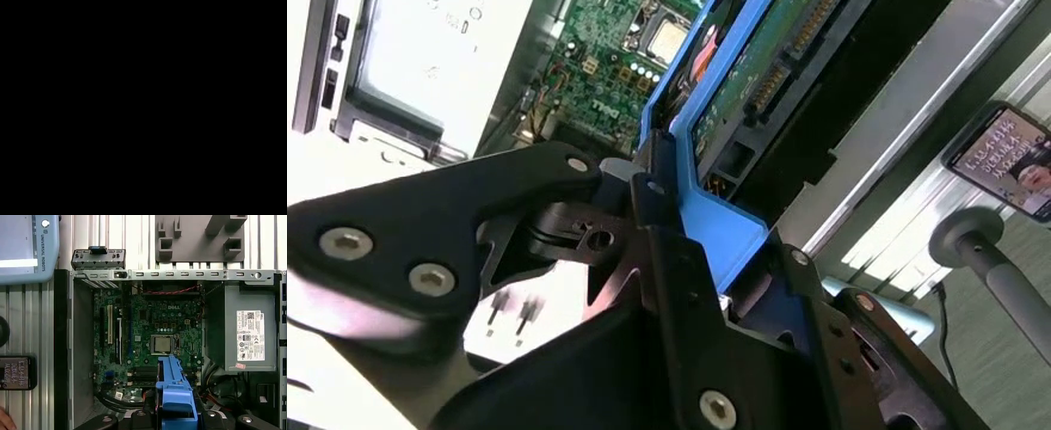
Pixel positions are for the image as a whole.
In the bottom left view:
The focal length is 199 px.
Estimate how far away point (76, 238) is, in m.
0.467
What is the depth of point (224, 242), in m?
0.456
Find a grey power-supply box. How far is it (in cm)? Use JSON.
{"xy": [248, 333], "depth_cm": 30.3}
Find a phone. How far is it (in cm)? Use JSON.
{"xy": [15, 372], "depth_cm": 45.2}
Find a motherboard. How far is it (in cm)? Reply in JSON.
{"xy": [150, 329], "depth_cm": 44.4}
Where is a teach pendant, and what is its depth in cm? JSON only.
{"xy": [28, 239], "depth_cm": 43.0}
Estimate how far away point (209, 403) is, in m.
0.416
